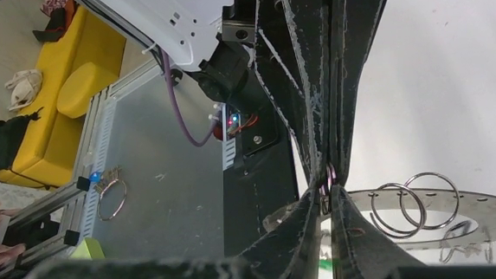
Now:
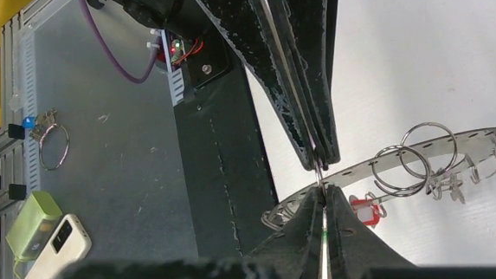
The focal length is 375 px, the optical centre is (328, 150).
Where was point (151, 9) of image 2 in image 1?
[221, 85]
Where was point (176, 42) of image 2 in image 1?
[233, 116]
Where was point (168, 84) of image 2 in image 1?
[221, 151]
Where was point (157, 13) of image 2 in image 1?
[225, 89]
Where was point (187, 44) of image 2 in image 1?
[243, 118]
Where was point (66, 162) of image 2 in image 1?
[119, 214]
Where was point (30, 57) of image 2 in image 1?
[109, 122]
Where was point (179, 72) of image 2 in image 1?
[233, 141]
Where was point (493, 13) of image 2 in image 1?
out of view
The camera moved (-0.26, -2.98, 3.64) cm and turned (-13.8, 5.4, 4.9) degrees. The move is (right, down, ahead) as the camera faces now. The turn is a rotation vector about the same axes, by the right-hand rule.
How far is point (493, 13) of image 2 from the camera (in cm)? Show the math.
In image 1: out of view, so can't triangulate
Depth ≈ 38.2 cm
